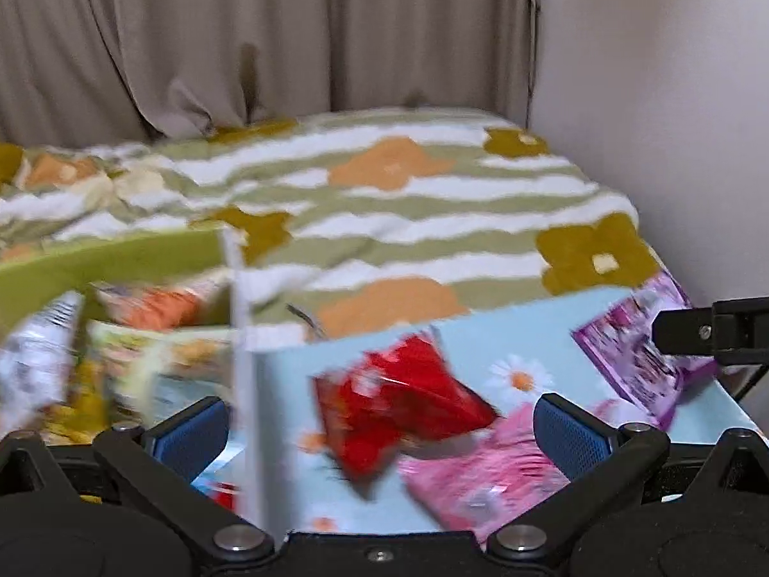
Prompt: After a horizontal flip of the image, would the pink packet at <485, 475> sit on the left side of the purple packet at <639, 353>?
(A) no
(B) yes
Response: (A) no

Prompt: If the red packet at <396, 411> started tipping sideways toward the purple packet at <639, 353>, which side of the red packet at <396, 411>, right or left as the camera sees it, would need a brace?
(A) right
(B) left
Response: (A) right

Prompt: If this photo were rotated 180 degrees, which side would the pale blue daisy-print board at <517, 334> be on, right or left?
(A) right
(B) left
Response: (B) left

